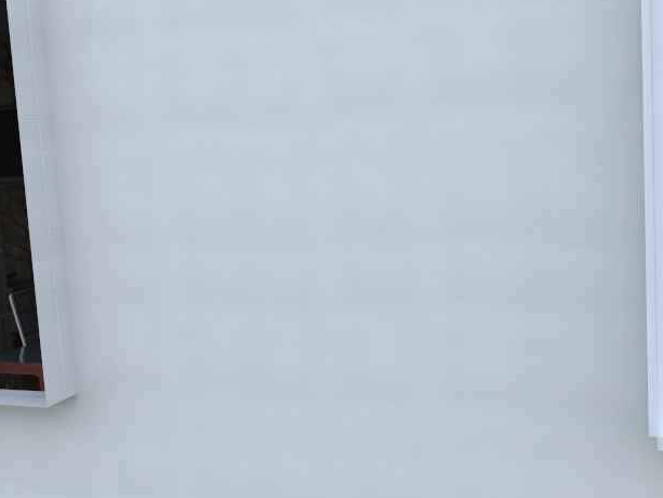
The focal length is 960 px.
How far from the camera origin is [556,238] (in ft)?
10.3

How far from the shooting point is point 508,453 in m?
3.29

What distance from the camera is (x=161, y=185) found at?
3617mm

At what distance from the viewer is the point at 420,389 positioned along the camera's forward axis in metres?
3.37

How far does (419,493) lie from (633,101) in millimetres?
1521

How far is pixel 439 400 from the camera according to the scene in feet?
11.0

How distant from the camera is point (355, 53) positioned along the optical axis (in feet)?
10.8

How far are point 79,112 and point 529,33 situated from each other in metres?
1.73

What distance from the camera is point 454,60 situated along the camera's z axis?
10.4 feet

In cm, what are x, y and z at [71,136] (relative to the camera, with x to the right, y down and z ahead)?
(-102, -44, 373)

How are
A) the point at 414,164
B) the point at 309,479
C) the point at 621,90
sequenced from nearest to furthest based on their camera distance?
the point at 621,90 → the point at 414,164 → the point at 309,479

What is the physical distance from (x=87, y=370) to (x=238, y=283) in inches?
31.4

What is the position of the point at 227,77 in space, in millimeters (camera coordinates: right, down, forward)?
(-377, -621, 3464)

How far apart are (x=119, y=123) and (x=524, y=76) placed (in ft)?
5.01

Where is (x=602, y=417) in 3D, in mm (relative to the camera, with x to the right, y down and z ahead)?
(886, 550, 3167)

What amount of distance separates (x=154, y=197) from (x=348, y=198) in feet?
2.58

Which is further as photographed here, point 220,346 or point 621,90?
point 220,346

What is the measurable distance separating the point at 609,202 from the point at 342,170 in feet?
2.95

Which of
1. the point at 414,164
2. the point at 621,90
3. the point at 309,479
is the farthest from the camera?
the point at 309,479

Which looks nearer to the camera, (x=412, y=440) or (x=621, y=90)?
(x=621, y=90)

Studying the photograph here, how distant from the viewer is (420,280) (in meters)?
3.32

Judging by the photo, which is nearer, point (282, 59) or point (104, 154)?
point (282, 59)

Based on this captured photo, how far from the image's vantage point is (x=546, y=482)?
326 centimetres
